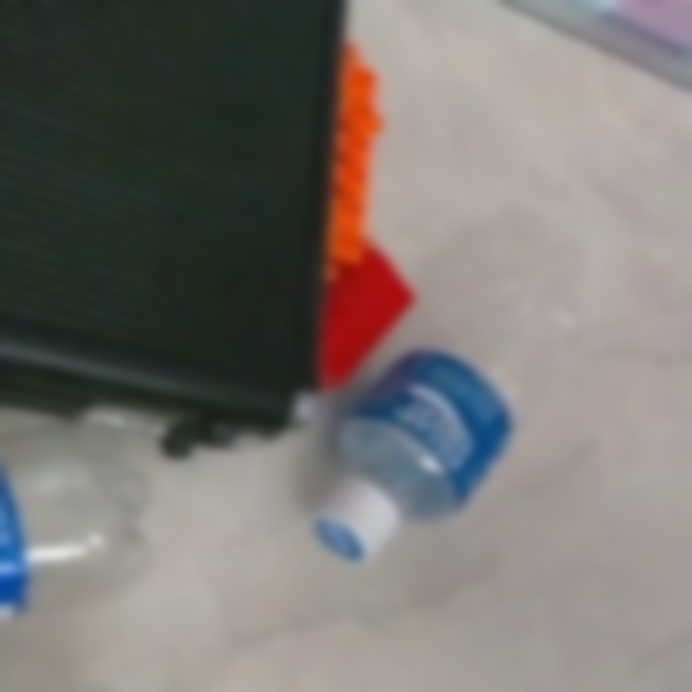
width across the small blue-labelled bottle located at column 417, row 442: 60 mm
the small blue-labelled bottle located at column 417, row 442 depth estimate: 411 mm
